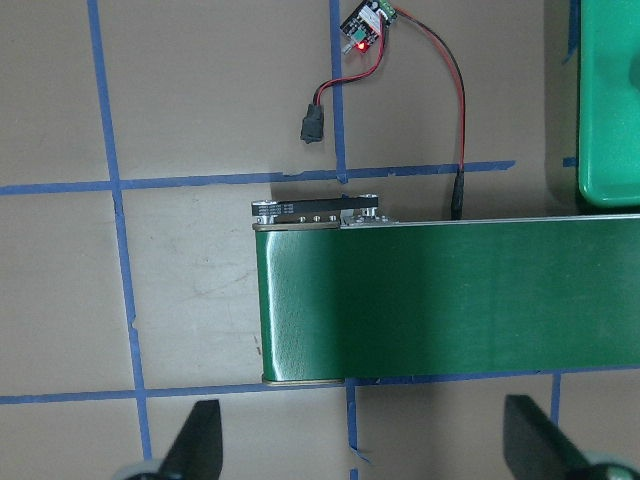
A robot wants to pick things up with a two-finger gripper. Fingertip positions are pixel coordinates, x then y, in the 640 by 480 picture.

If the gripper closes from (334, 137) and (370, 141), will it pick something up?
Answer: No

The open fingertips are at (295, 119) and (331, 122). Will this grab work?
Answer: Yes

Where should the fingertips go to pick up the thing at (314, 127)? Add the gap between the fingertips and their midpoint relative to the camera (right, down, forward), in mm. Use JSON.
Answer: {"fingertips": [[292, 121], [333, 127]], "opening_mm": 43, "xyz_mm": [-10, -122, 479]}

